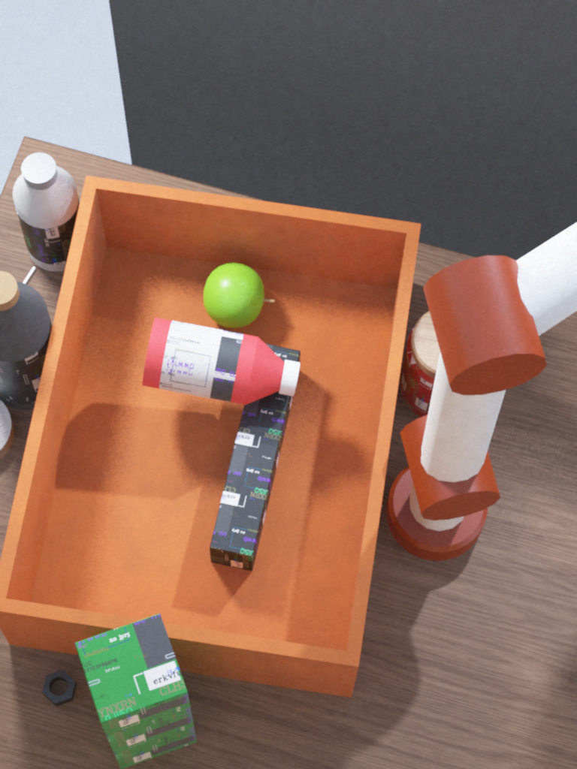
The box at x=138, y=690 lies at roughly 131 cm from the camera.
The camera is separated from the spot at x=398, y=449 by 160 cm.
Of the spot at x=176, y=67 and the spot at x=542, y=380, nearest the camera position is the spot at x=542, y=380.
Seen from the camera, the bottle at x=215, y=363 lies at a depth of 151 cm.
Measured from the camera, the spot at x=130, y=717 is 132 cm away.
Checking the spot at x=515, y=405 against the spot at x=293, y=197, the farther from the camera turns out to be the spot at x=293, y=197.
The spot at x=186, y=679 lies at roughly 152 cm from the camera.
